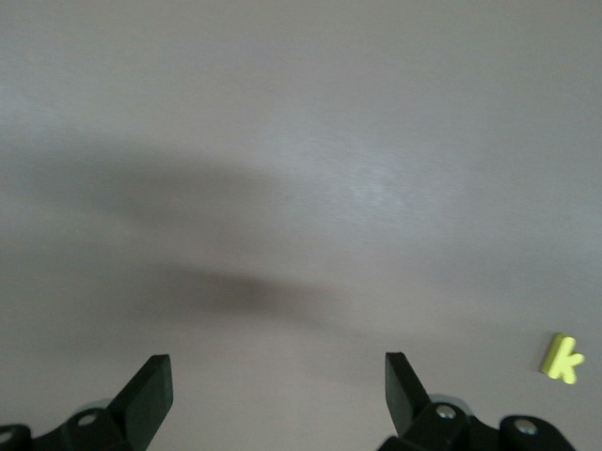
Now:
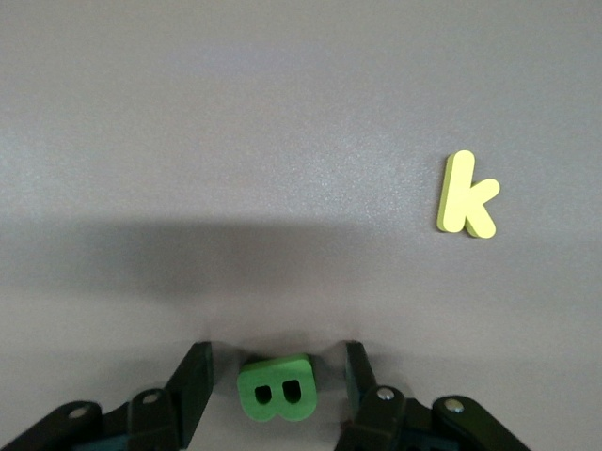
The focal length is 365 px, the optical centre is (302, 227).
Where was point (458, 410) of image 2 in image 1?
on the gripper
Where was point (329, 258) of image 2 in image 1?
[483, 378]
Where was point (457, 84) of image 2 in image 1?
[572, 296]
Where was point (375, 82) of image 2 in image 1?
[531, 289]
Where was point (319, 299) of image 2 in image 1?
[472, 398]
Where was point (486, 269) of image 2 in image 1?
[560, 394]
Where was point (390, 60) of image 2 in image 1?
[542, 278]
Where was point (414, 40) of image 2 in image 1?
[556, 270]
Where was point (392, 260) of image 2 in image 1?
[514, 383]
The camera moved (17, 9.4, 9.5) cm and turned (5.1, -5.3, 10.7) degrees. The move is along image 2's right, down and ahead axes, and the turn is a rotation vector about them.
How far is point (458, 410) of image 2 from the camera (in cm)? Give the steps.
Same point in image 1: it moves with the camera, so can't triangulate
Depth ≈ 10.2 cm
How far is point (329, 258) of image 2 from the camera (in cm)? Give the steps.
Same point in image 1: (483, 378)
Lens distortion: small
Without the rotation = (483, 378) rotated by (-5.1, 5.3, -10.7) degrees = (567, 384)
Parallax in x = 567 - 329 = 238 px
Pixels from centre = 567 - 302 = 265 px
Depth = (focal length × move right - pixels from centre × move ahead) / parallax = (365 × 17 - 265 × 9.5) / 238 = (6205 - 2517.5) / 238 = 3687.5 / 238 = 15.5 cm
